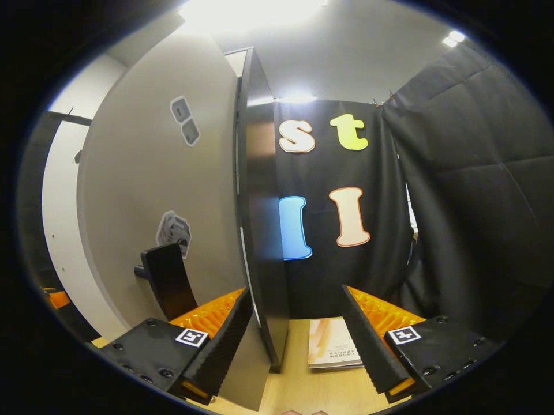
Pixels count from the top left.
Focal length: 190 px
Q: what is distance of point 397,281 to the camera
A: 0.713 m.
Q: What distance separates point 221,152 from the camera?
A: 0.250 m.
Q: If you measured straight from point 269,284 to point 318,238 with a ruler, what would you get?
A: 0.465 m.
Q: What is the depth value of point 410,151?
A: 0.637 m.
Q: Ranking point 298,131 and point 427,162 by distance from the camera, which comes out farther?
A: Point 298,131.
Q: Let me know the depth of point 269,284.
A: 0.373 m.
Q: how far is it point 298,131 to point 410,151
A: 0.567 m.
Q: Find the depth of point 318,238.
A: 0.790 m.
